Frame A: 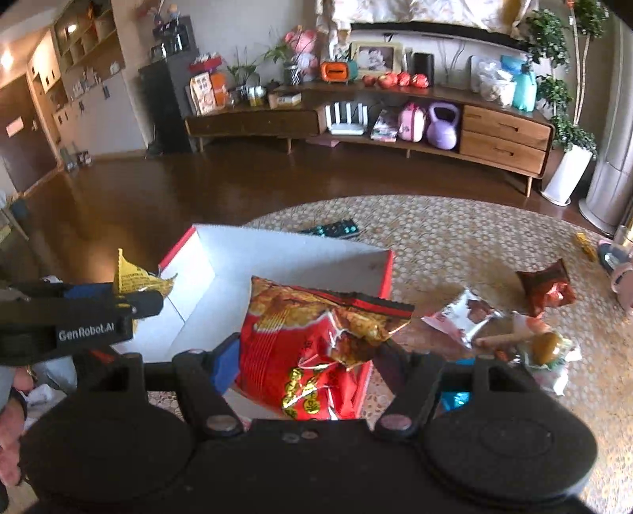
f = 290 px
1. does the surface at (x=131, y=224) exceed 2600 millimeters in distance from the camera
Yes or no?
no
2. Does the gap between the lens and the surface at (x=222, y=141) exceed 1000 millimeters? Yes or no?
yes
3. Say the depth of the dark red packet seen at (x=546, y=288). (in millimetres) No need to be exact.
310 millimeters
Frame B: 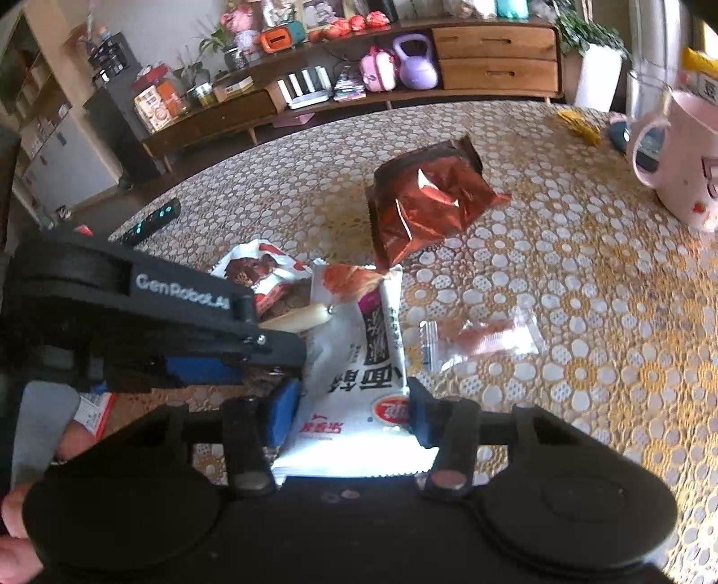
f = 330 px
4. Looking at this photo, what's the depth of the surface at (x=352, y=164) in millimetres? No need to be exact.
323 millimeters
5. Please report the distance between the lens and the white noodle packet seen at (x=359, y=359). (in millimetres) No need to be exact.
140 millimeters
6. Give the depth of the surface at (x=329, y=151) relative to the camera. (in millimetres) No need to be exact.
357 millimeters
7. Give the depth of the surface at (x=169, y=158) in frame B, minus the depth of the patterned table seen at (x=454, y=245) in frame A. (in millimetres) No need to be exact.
1579 millimeters
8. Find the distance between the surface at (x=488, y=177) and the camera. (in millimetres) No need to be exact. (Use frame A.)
1478 millimeters
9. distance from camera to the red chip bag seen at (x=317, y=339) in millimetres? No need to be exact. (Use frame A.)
125 millimeters
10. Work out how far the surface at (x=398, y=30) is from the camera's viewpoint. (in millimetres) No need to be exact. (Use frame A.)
1227 millimeters
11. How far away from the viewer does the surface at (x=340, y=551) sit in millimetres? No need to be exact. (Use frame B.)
40 millimeters
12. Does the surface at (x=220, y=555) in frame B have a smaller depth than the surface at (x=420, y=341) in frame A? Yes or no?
yes
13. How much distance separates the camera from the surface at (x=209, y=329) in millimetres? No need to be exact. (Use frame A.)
397 millimeters
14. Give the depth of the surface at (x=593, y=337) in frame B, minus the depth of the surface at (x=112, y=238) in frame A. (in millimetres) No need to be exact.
-1439 millimeters
